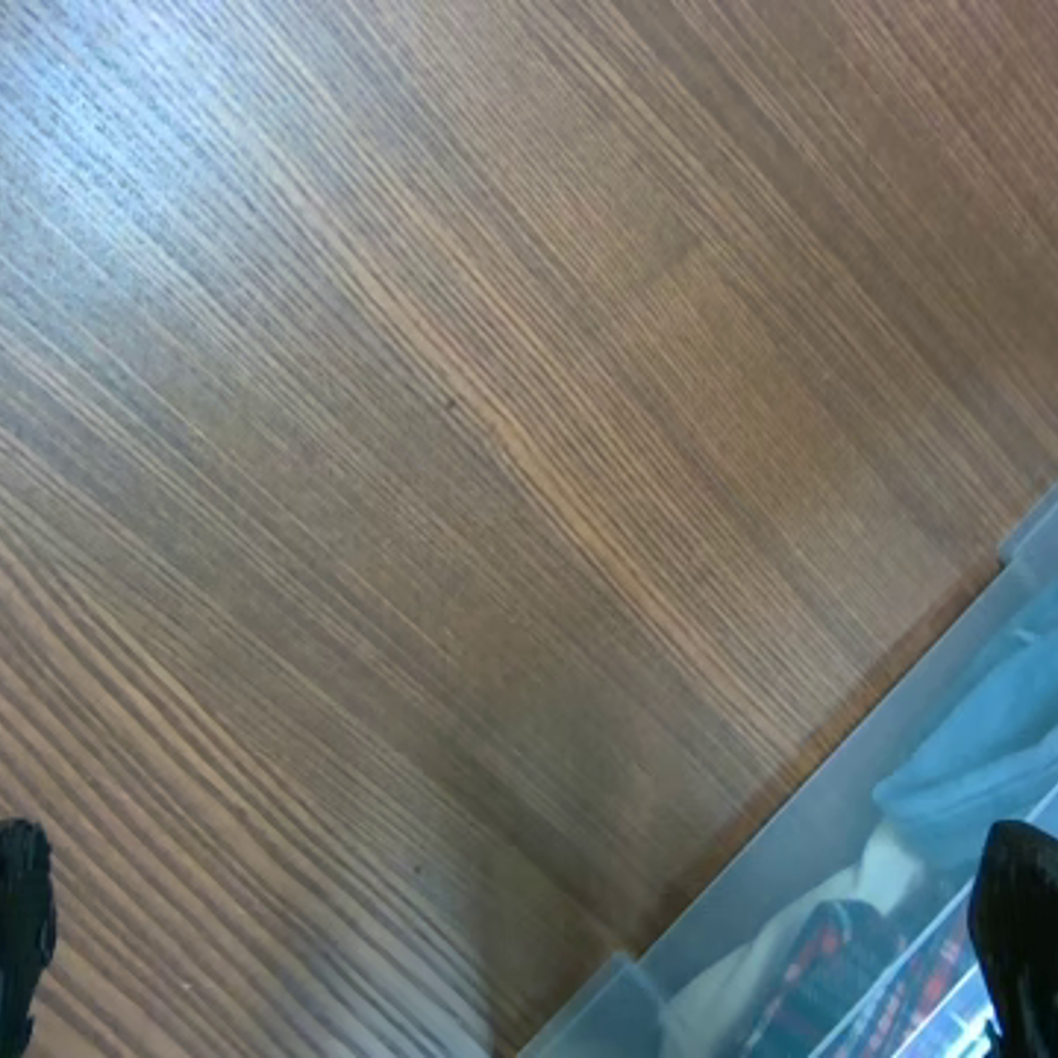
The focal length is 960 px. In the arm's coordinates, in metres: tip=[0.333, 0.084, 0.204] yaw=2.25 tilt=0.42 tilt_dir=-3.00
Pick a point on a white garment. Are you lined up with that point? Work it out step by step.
White garment: at (709, 1009)
Going straight down, the gripper lands at: (366, 571)
Error right in the picture ≈ 0.111 m
Error up in the picture ≈ -0.146 m
Picture right, in the arm's axes = (cos(yaw), sin(yaw)) = (cos(2.25), sin(2.25)) = (-0.628, 0.778)
Picture up, in the arm's axes = (-sin(yaw), cos(yaw)) = (-0.778, -0.628)
Move = error right * picture right + error up * picture up = 0.111 * (-0.628, 0.778) + (-0.146) * (-0.778, -0.628) = (0.044, 0.178) m
Target = tip + move = (0.333, 0.084) + (0.044, 0.178) = (0.377, 0.262) m
Distance to move = sqrt(0.044^2 + 0.178^2) = 0.183 m
Lined up (within 0.02 m)? 0.183 >= 0.02, so no
